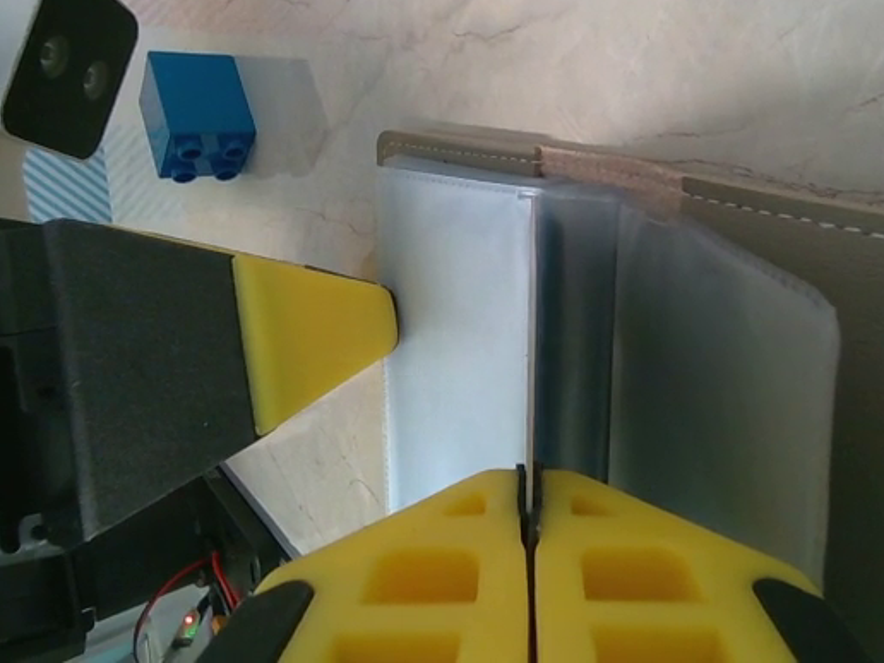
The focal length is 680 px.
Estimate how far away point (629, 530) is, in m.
0.072
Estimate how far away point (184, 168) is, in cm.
26.1
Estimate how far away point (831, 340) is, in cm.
8.5
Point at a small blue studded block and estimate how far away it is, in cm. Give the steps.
Location: (194, 107)
Edges: (197, 53), (197, 177)
Apparent span = 177 − 53 = 124 px
Actual span ≈ 4.8 cm
Depth = focal length × actual span ÷ apparent span = 680 × 4.8 ÷ 124 = 26.3 cm
